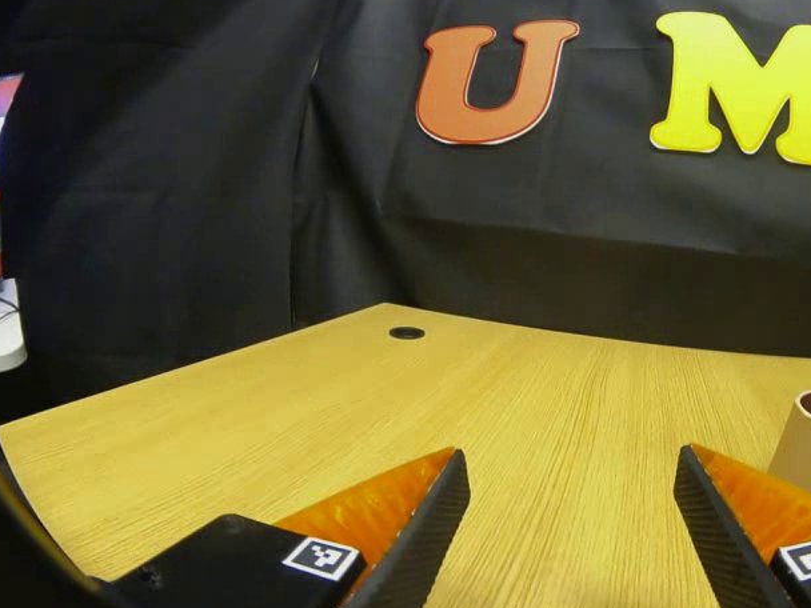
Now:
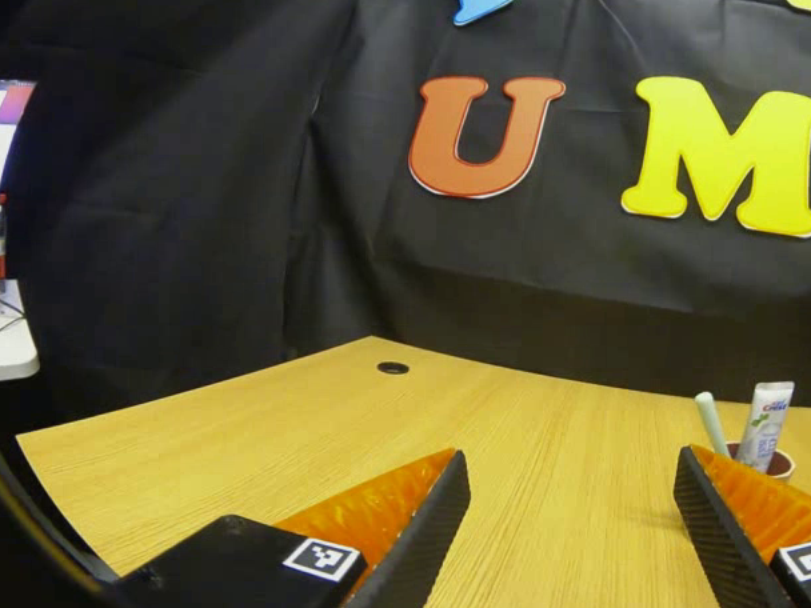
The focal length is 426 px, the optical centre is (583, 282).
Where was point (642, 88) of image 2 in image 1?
[662, 24]
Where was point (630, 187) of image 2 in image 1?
[658, 122]
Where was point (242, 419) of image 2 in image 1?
[232, 393]
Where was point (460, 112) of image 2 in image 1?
[469, 60]
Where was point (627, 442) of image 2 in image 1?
[672, 402]
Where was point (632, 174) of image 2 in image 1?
[660, 108]
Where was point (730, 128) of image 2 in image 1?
[760, 60]
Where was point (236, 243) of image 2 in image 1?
[236, 212]
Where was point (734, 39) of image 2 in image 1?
out of view
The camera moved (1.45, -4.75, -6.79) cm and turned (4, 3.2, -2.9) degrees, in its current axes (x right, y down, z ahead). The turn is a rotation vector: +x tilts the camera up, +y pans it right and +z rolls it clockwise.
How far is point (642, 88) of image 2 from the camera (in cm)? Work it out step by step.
Match in image 1: (662, 24)
Lens distortion: too large to triangulate
Depth ~ 70.7 cm
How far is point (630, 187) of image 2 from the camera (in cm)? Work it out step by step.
Match in image 1: (658, 122)
Lens distortion: too large to triangulate
Depth ~ 72.1 cm
